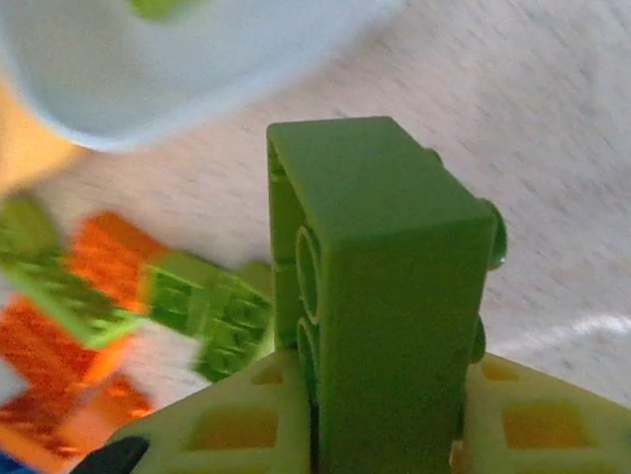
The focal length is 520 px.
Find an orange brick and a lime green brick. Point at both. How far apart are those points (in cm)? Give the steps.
Orange brick: at (112, 252), depth ≈ 26.0 cm
Lime green brick: at (64, 298), depth ≈ 27.0 cm
Offset in the image plane ≈ 4.0 cm
Depth offset = 27.0 - 26.0 = 1.0 cm
Straight-line distance = sqrt(offset in the image plane^2 + depth offset^2) = sqrt(4.0^2 + 1.0^2) = 4.1 cm
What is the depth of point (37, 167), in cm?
23.1
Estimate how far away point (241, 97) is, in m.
0.168
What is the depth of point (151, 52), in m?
0.245
